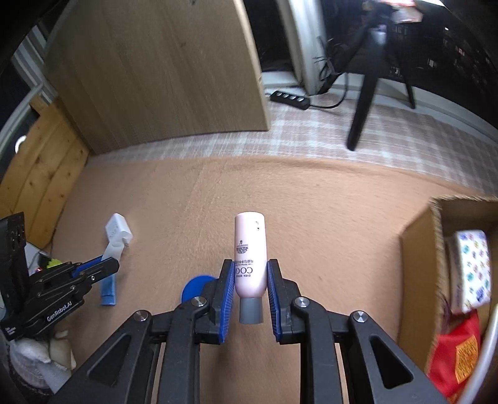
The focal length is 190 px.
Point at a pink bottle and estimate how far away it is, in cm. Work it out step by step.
Location: (251, 253)
Endpoints: (234, 268), (266, 268)
Apparent span = 266 - 234 = 32 px
Physical span ≈ 1.9 cm
Depth = focal length × physical span / apparent span = 190 × 1.9 / 32 = 11.3 cm
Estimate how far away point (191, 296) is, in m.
0.159
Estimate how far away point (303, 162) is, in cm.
20.0
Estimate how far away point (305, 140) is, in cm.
21.9
